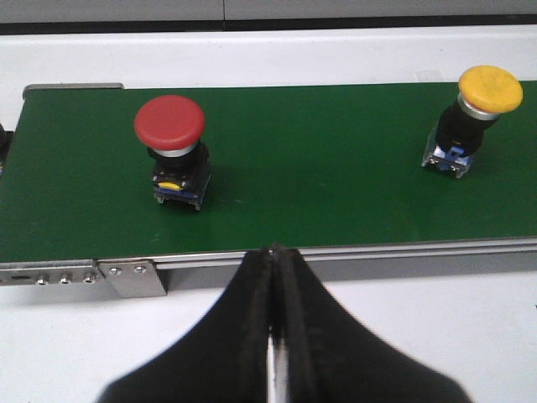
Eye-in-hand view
Were the wrist camera rolled upside down about its lens axis, would the yellow button near column 489, row 87 show up to the right or left of the red button near column 170, row 122?
Answer:
Left
In pixel coordinates, is x of the yellow button near column 489, row 87 minus x of the red button near column 170, row 122 negative or positive?
Answer:
Positive
